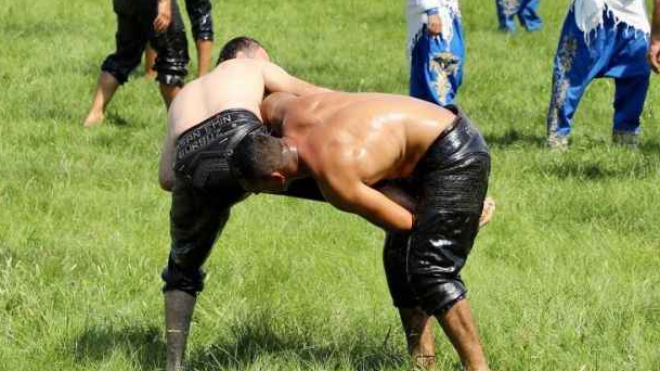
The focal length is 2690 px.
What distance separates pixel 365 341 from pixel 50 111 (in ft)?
34.9

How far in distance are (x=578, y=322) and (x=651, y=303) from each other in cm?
68

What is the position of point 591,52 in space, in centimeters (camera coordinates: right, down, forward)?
(179, -91, 1840)

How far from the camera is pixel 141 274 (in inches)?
497

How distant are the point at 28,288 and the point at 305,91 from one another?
2.20m

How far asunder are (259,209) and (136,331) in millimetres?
4312

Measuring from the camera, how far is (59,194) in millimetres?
15694

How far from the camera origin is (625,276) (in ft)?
41.4

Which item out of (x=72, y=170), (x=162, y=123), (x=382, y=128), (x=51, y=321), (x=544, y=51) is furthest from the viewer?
(x=544, y=51)

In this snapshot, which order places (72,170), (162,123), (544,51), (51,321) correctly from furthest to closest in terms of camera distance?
(544,51) > (162,123) > (72,170) > (51,321)

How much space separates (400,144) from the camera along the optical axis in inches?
368

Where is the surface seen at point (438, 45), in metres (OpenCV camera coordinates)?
(0.71, -0.92, 17.71)

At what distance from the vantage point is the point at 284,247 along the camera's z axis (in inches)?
542

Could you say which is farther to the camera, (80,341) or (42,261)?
(42,261)

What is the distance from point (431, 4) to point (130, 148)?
245 cm

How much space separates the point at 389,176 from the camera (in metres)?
9.57

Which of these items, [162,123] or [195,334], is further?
[162,123]

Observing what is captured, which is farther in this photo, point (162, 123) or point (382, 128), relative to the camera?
point (162, 123)

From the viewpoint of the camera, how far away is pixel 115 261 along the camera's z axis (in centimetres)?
1290

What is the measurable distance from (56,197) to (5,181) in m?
0.65

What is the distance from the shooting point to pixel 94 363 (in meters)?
10.2

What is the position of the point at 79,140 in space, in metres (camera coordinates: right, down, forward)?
(-1.75, -0.31, 18.77)

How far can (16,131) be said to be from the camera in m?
19.1
